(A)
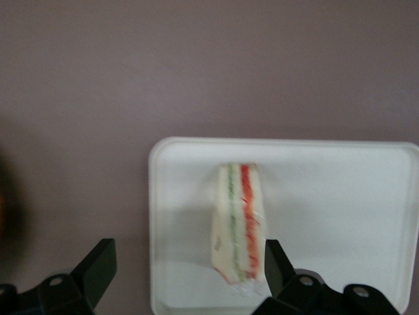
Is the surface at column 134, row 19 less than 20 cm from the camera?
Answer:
No
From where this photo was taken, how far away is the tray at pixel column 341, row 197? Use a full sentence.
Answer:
Seen from the camera, the tray at pixel column 341, row 197 lies at a depth of 35.8 cm.
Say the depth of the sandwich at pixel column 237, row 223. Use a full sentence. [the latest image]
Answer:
The sandwich at pixel column 237, row 223 has a depth from the camera of 29.7 cm.
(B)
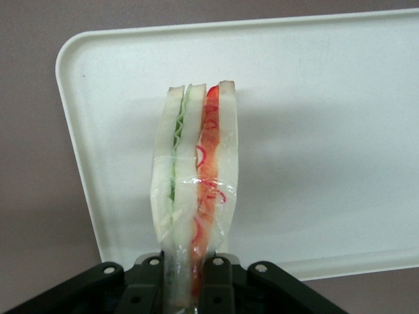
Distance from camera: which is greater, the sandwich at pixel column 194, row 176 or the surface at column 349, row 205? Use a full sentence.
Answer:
Between the sandwich at pixel column 194, row 176 and the surface at column 349, row 205, the more distant from the lens is the surface at column 349, row 205.
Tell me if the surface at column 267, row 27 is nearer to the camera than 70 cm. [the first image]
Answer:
Yes
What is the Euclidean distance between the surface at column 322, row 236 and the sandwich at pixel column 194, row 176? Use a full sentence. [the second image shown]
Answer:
The straight-line distance between the surface at column 322, row 236 and the sandwich at pixel column 194, row 176 is 22.3 cm.
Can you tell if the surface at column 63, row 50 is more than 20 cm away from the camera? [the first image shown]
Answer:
Yes
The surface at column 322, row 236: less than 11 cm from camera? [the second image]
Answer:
No
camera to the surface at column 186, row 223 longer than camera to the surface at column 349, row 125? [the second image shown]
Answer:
No
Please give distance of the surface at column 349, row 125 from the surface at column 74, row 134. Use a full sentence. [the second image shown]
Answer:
Between the surface at column 349, row 125 and the surface at column 74, row 134, the distance is 25.7 cm.
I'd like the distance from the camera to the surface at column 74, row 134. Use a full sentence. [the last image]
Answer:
The z-distance from the camera to the surface at column 74, row 134 is 22.3 cm.
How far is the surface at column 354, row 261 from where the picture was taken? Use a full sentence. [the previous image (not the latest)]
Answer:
Along the camera's viewing axis, the surface at column 354, row 261 is 37.3 cm out.
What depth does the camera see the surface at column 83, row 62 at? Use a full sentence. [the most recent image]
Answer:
The surface at column 83, row 62 appears at a camera distance of 21.3 cm.
